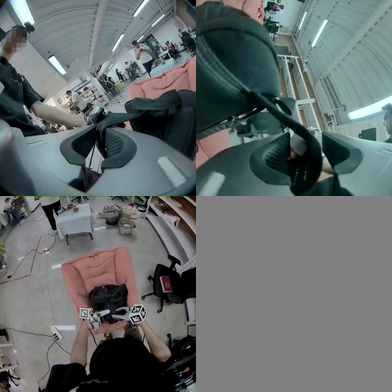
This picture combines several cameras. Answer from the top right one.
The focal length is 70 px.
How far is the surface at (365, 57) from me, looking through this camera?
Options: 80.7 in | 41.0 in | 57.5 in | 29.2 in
41.0 in
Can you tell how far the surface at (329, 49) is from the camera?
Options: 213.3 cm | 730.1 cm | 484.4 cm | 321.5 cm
213.3 cm
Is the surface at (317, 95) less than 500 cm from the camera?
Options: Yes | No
Yes
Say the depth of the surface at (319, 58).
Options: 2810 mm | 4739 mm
2810 mm
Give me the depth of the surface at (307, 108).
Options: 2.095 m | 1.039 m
2.095 m
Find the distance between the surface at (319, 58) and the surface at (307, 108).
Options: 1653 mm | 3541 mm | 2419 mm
2419 mm
